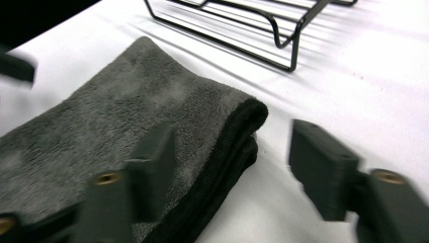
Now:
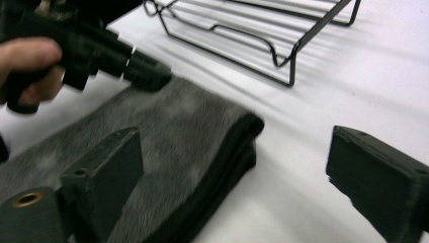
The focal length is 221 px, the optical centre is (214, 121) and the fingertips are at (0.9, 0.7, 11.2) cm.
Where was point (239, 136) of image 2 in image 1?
[240, 125]
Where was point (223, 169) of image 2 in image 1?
[220, 166]
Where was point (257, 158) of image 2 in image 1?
[258, 152]
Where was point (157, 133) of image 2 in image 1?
[141, 124]
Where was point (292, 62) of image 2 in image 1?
[295, 42]
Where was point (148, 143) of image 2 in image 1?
[130, 135]
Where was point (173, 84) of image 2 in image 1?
[159, 70]
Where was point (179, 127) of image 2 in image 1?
[168, 117]
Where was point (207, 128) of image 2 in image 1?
[201, 117]
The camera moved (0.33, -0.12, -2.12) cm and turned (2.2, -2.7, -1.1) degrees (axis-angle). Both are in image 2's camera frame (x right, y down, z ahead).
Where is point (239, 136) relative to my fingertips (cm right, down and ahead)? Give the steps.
Match in image 1: (240, 125)
Lens distortion: small
With the camera's turn undone = (240, 125) rotated by (-2.2, 2.7, 1.1) degrees = (251, 134)
Shift in x = 251 - 239 = 12 px
Pixels from centre = 251 - 214 = 37 px
Depth = (focal length * move right - pixels from centre * move ahead) / shift = (221 * 0.33 - 37 * (-2.12)) / 12 = (72.93 - (-78.44)) / 12 = 151.37 / 12 = 12.6 cm
Right of the camera = (x - centre x) * depth / focal length = (239 - 214) * 12.6 / 221 = 1.4 cm
Down from the camera = (y - centre y) * depth / focal length = (136 - 121) * 12.6 / 221 = 0.9 cm
From the fingertips = (right, down, depth) - fingertips = (1.4, 0.9, 12.6) - (0.9, 0.7, 11.2) = (0.5, 0.2, 1.4) cm
Is that point where the fingertips would close? maybe
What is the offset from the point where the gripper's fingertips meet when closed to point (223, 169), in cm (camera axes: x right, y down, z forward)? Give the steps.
Match in image 1: (220, 166)
Lens distortion: small
With the camera's turn undone = (220, 166) rotated by (-2.2, 2.7, 1.1) degrees = (230, 175)
Shift in x = 230 - 223 = 7 px, too small to triangulate
Depth: about 13.8 cm
Right of the camera = (x - centre x) * depth / focal length = (223 - 214) * 13.8 / 221 = 0.6 cm
Down from the camera = (y - centre y) * depth / focal length = (169 - 121) * 13.8 / 221 = 3.0 cm
From the fingertips = (right, down, depth) - fingertips = (0.6, 3.0, 13.8) - (0.9, 0.7, 11.2) = (-0.3, 2.3, 2.6) cm
Is that point where the fingertips would close? no
